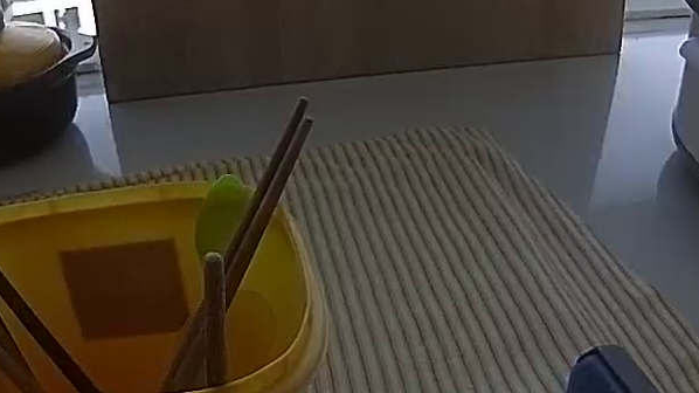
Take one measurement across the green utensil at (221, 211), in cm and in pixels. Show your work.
Physical span ≈ 3.5 cm
Edge pixels: (204, 257), (235, 177)
Span in the image = √((235 − 204)² + (257 − 177)²) = 86 px
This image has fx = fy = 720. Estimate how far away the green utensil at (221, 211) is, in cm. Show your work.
Distance = focal length × physical span ÷ span in the image = 720 × 3.5 ÷ 86 = 29.3 cm
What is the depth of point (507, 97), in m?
0.656
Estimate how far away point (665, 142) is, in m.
0.559
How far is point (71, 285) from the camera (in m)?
0.293
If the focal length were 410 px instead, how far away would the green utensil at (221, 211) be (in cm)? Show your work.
Distance = focal length × physical span ÷ span in the image = 410 × 3.5 ÷ 86 = 16.7 cm
